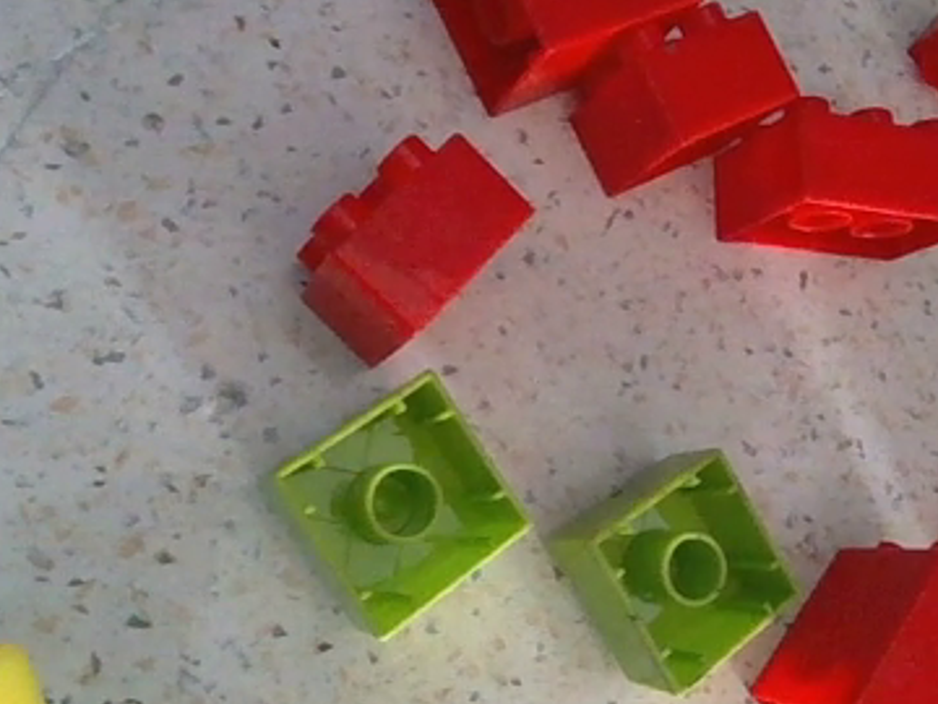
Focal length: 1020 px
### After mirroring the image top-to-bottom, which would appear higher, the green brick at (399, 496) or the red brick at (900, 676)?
The red brick

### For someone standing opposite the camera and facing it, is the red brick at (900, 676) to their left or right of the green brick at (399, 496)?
Left

